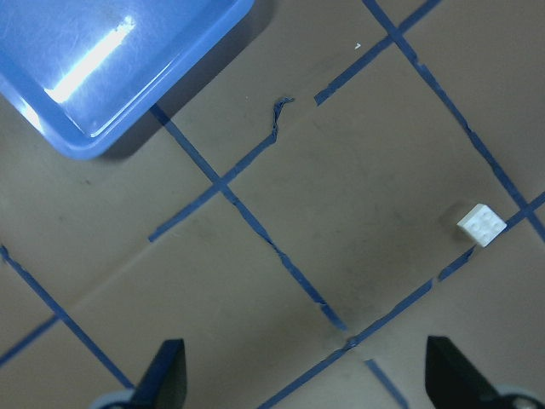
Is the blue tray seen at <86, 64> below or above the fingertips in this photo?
Above.

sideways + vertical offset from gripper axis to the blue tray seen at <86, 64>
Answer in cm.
20.9 cm to the left, 18.1 cm up.

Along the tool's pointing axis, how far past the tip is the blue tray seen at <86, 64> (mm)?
269 mm.

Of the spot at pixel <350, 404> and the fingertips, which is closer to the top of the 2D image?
The fingertips.

